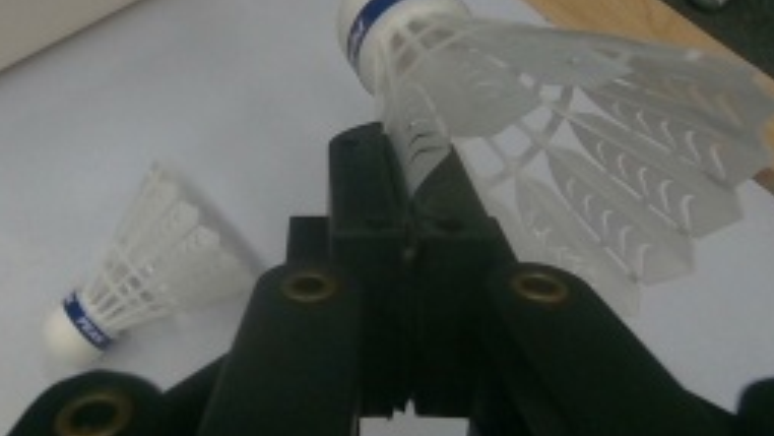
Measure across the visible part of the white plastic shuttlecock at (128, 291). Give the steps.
Actual size ≈ 7.5 cm
Edges: (56, 356), (202, 226)
Apparent size = √((202 - 56)² + (356 - 226)²) = 195 px
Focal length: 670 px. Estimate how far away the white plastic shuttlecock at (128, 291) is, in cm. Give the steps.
Depth = focal length × actual size / apparent size = 670 × 7.5 / 195 = 25.8 cm
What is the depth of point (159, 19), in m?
0.36
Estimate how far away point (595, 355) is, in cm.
6.1
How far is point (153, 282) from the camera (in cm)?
24.5
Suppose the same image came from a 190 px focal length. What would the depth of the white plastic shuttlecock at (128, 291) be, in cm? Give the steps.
Depth = focal length × actual size / apparent size = 190 × 7.5 / 195 = 7.3 cm
